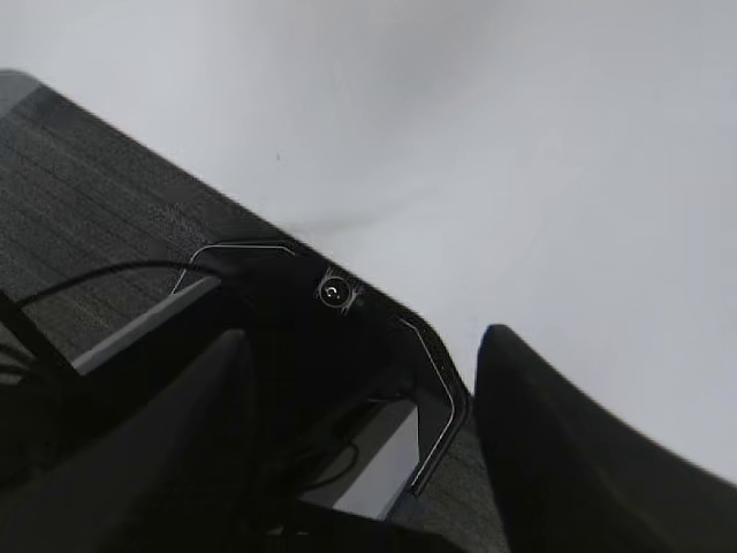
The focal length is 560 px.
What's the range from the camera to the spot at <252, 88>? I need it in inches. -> 12.8 in
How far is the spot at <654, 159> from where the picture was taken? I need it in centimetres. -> 25.4 cm
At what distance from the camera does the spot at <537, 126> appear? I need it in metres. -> 0.271 m
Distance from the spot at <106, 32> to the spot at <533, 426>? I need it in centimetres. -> 37.7 cm
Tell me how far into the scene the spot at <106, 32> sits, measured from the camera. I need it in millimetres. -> 363 mm
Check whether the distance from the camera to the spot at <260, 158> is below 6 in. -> no
